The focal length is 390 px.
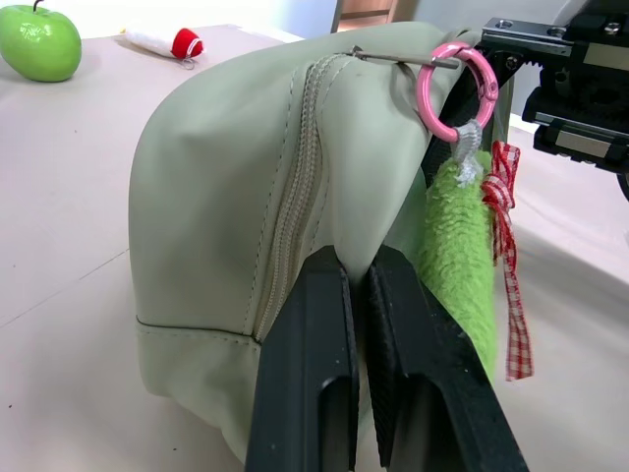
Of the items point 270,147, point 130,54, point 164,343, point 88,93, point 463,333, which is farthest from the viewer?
point 130,54

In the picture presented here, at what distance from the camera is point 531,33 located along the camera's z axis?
134mm

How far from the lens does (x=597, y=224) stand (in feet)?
1.397

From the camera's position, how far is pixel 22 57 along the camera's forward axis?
37.6 cm

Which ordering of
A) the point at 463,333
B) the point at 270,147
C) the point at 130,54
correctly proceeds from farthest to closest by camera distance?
the point at 130,54
the point at 270,147
the point at 463,333

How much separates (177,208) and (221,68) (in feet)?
0.147

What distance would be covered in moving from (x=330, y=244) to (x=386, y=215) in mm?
17

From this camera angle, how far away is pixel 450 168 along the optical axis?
0.100 m

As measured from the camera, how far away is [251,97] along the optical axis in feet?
0.334

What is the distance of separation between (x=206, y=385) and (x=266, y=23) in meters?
0.957

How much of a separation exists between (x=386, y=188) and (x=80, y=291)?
0.682 feet

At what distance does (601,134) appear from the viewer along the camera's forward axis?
0.145 m

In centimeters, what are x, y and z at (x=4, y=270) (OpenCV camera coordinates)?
(-17.9, 2.0, 21.9)

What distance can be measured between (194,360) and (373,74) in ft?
0.340

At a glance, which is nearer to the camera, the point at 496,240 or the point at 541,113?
the point at 496,240

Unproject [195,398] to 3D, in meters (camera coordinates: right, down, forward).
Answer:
(-0.043, 0.057, 0.135)

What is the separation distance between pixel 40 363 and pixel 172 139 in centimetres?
14.9

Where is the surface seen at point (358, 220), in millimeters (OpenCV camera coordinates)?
(9, -3, 82)

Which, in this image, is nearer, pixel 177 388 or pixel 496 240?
pixel 496 240

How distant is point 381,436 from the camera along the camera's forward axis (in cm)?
7.0

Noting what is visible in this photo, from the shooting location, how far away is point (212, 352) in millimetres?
125

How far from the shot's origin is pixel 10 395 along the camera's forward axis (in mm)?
169

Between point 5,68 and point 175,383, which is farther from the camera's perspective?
point 5,68
